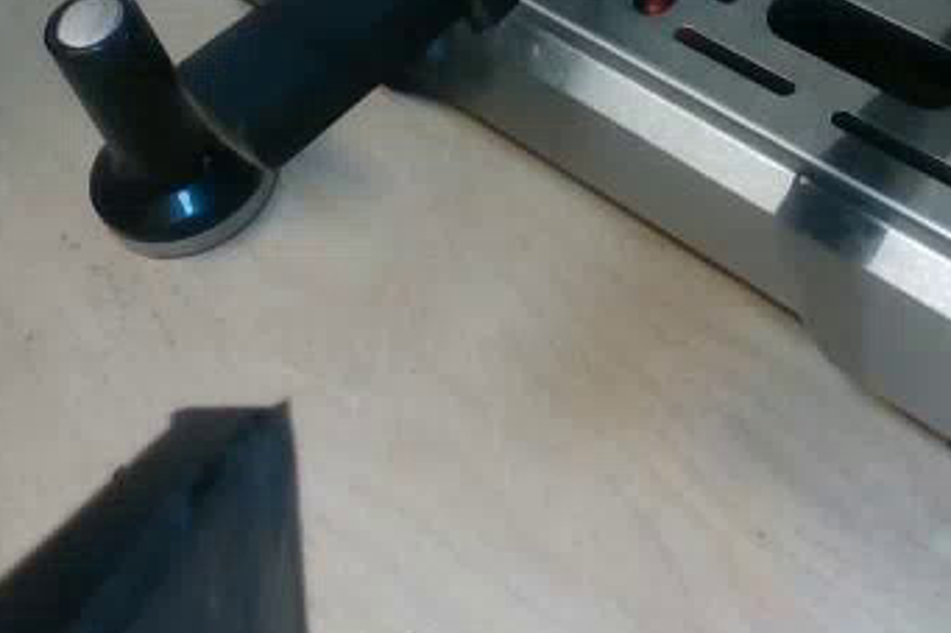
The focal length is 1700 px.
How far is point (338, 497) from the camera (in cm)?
41.4
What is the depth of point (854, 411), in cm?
40.7
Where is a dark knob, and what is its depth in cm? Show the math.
Location: (171, 188)
Endpoints: (48, 23), (220, 239)
Apparent size = √((220 - 48)² + (239 - 23)²) = 276 px
Physical size ≈ 7.4 cm
Depth = focal length × physical size / apparent size = 1700 × 7.4 / 276 = 45.6 cm
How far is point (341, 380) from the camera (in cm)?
43.5
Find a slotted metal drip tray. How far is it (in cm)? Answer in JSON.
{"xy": [826, 54], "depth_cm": 41.9}
